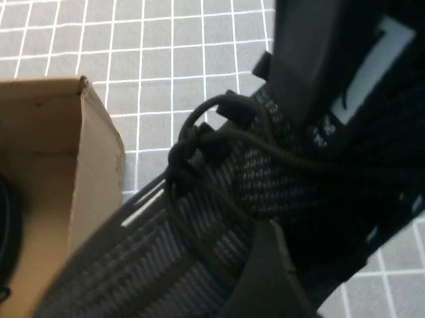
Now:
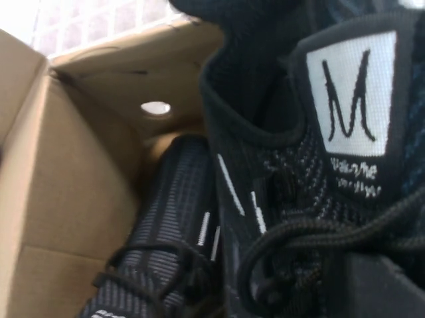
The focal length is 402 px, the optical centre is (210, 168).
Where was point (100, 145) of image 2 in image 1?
out of view
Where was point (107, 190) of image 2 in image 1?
out of view
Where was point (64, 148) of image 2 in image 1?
out of view
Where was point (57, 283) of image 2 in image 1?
out of view
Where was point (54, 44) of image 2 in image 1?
out of view
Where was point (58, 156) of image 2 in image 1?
out of view
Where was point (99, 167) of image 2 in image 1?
out of view
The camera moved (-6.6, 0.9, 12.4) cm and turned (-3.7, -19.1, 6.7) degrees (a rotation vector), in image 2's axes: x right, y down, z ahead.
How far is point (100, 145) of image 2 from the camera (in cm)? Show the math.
Same point in image 1: out of view, so can't triangulate
Estimated depth: about 31.0 cm
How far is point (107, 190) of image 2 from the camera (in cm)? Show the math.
Same point in image 1: out of view, so can't triangulate
Estimated depth: about 31.1 cm
